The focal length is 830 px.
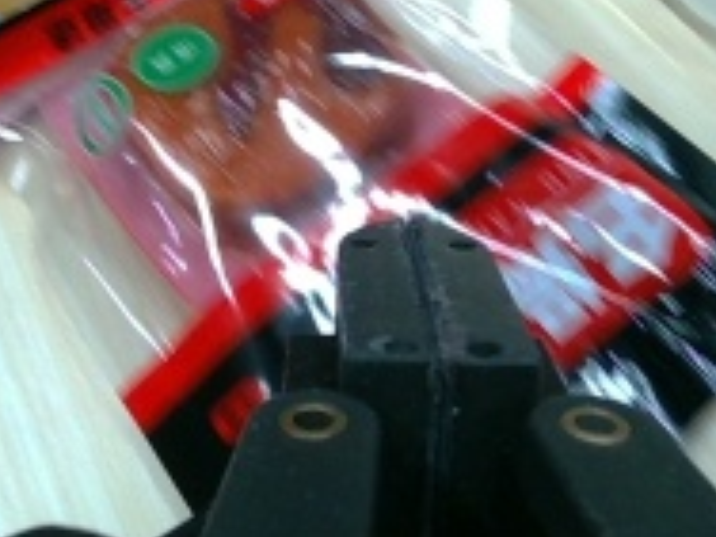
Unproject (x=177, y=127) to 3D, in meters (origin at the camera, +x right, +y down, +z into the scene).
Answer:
(-0.035, -0.027, 0.156)

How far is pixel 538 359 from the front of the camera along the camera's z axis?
0.250 ft

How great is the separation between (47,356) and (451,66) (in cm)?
10.7

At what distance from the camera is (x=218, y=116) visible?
157 mm

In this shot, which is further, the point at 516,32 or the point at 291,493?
the point at 516,32

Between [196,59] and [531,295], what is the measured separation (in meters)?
0.079

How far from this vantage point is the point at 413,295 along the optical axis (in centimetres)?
8.8

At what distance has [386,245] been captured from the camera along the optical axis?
102 mm

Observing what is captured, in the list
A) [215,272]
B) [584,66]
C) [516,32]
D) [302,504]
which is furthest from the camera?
[516,32]

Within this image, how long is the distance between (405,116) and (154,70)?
0.051 meters

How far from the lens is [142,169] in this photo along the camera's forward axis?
15.6 centimetres

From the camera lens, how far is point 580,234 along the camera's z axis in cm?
15.2

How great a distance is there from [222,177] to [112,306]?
36 mm

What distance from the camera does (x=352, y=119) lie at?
15.7 centimetres

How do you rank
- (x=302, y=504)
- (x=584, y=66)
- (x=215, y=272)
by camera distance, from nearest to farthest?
(x=302, y=504) < (x=215, y=272) < (x=584, y=66)

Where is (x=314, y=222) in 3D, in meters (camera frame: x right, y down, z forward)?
(-0.008, -0.008, 0.149)

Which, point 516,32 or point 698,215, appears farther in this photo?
point 516,32

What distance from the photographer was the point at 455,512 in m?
0.079

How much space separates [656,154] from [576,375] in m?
0.047

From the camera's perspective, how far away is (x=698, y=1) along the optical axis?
0.593ft

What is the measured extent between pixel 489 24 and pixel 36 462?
0.136m

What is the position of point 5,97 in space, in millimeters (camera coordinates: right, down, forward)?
(-77, -37, 176)

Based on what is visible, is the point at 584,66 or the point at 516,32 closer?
the point at 584,66
